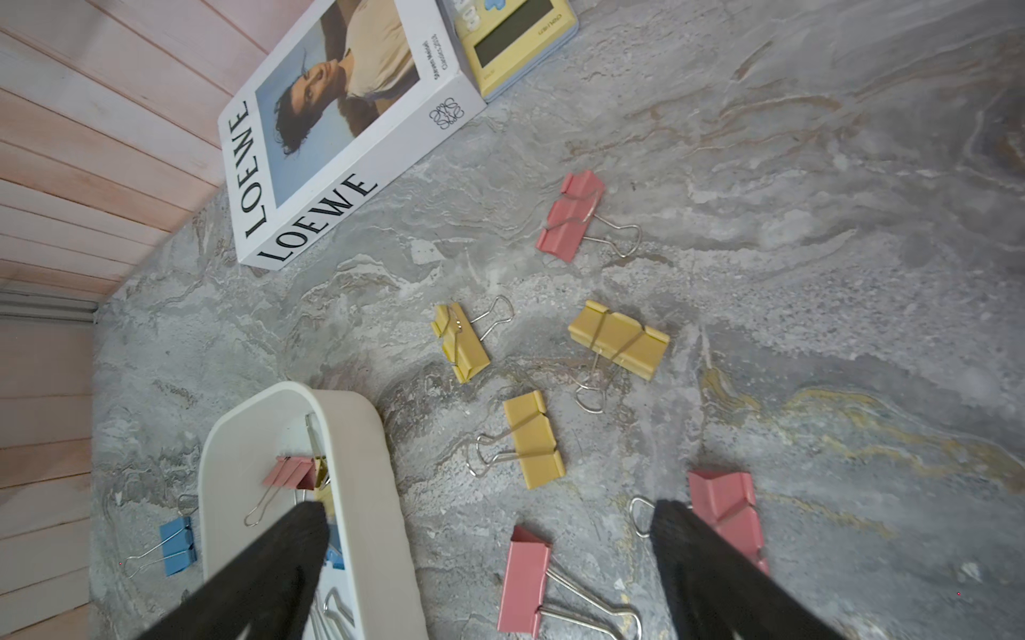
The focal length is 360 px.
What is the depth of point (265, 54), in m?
0.372
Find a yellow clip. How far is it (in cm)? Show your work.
Pixel: (606, 332)
Opposite edges: (578, 315), (660, 359)
Apparent size = sqrt((660 - 578)**2 + (359 - 315)**2) = 93 px
Physical size ~ 5.1 cm
Distance from the camera = focal length * physical size / apparent size = 360 * 5.1 / 93 = 19.7 cm
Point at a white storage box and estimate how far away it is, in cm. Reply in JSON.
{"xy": [261, 430], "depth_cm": 31.9}
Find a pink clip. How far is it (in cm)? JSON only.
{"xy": [720, 492], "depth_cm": 17.5}
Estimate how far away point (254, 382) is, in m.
0.385
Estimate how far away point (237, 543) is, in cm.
29.6
